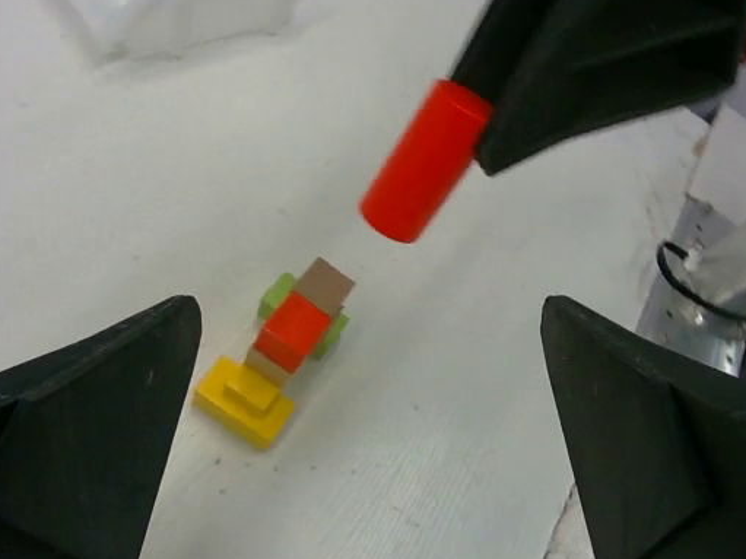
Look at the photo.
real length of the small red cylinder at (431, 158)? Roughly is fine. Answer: 6 centimeters
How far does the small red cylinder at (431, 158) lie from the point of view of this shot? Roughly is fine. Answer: 19 centimeters
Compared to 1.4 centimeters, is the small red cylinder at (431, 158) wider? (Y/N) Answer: Y
